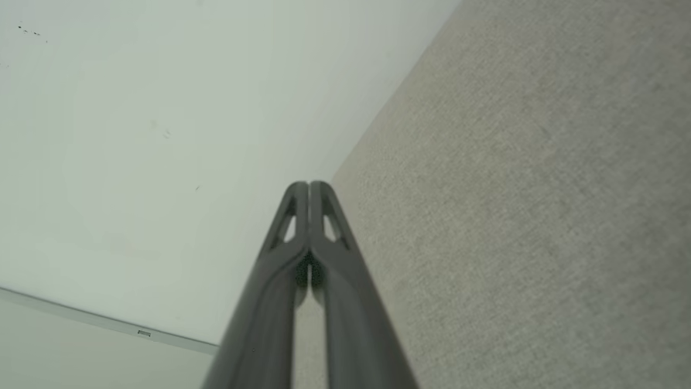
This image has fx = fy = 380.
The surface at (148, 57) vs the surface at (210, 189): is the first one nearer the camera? yes
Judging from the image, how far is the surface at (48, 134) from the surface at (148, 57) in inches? 11.1 inches
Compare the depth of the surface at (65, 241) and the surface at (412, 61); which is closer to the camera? the surface at (412, 61)
